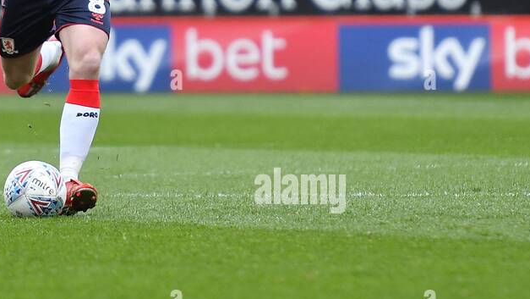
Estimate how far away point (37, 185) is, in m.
8.086
